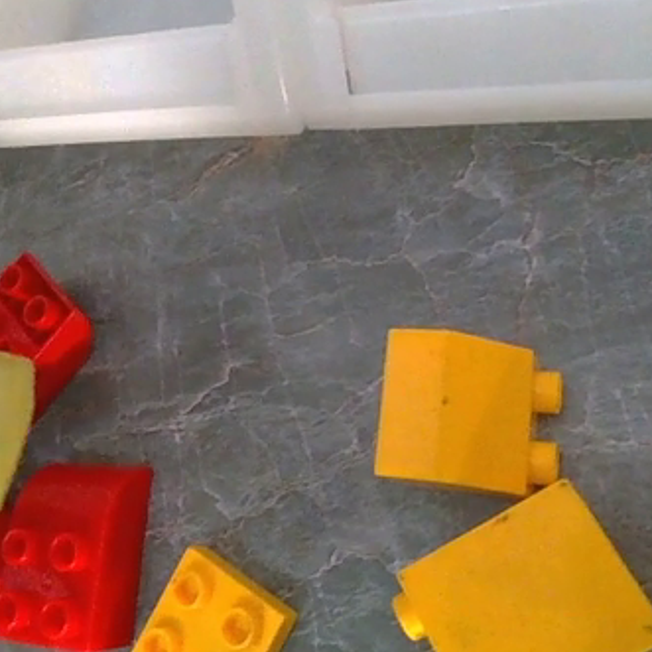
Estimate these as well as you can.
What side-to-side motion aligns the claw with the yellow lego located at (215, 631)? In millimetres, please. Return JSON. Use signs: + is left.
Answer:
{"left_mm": 18}
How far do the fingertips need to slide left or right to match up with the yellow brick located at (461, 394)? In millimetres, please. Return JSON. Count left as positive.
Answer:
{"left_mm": -36}
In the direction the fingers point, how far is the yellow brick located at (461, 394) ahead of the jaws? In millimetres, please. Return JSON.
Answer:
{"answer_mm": 68}
